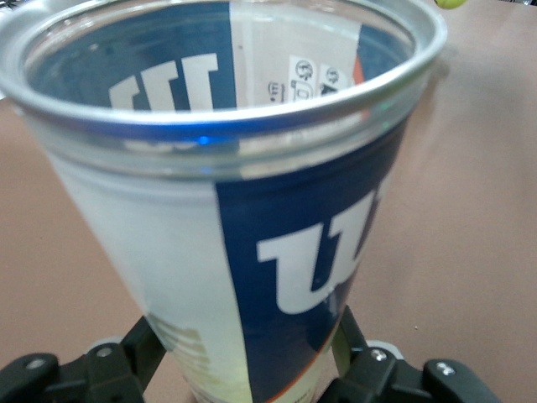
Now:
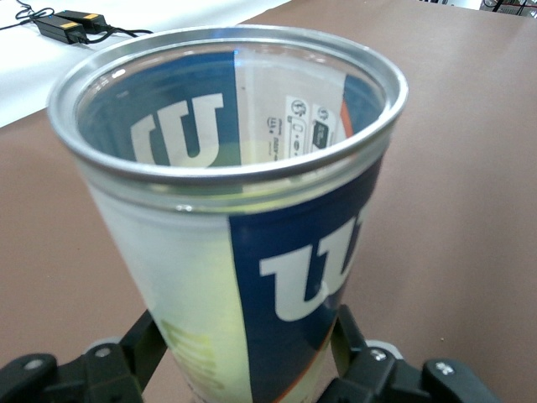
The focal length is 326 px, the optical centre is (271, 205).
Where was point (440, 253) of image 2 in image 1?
[419, 240]
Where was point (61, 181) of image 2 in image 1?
[27, 169]
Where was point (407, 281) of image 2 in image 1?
[383, 269]
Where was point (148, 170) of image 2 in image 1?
moved
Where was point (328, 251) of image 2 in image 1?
moved
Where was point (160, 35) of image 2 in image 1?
out of view
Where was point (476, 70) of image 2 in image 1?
[463, 56]
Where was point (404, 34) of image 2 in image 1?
hidden
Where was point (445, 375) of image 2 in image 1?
on the gripper
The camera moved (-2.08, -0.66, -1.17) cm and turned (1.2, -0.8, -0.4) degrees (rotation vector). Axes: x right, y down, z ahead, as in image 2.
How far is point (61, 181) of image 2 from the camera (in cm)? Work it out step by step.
In image 1: (27, 169)
Lens distortion: small
With the camera's turn undone = (27, 169) rotated by (-1.2, 0.8, 0.4) degrees = (35, 175)
Shift in x = 35 - 61 = -26 px
Pixels from centre = 35 - 271 = -236 px
Depth = (focal length × move right - pixels from centre × move ahead) / shift = (326 × (-2.08) - (-236) × (-1.17)) / (-26) = (-678.08 - 276.12) / (-26) = -954.2 / (-26) = 36.7 cm
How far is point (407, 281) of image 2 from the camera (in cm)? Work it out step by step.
In image 1: (383, 269)
Lens distortion: small
With the camera's turn undone = (383, 269) rotated by (-1.2, 0.8, 0.4) degrees = (388, 277)
Shift in x = 388 - 407 = -19 px
Pixels from centre = 388 - 271 = 117 px
Depth = (focal length × move right - pixels from centre × move ahead) / shift = (326 × (-2.08) - 117 × (-1.17)) / (-19) = (-678.08 - (-136.89)) / (-19) = -541.19 / (-19) = 28.5 cm
